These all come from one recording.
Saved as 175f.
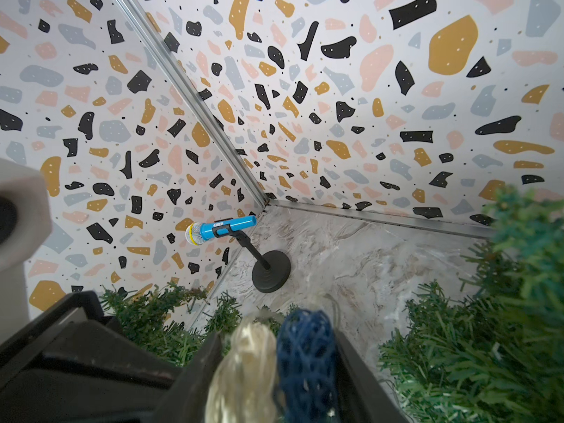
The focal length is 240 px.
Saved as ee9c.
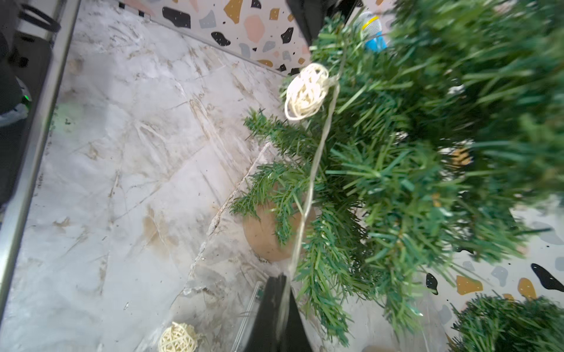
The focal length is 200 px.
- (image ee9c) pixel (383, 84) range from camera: 4 inches
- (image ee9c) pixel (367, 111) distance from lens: 4 inches
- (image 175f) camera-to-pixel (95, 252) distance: 22 inches
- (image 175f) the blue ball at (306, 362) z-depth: 3 inches
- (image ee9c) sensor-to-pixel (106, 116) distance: 10 inches
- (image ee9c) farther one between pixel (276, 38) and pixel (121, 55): Pixel (276, 38)
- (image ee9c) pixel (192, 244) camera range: 10 inches
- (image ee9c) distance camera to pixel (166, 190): 10 inches
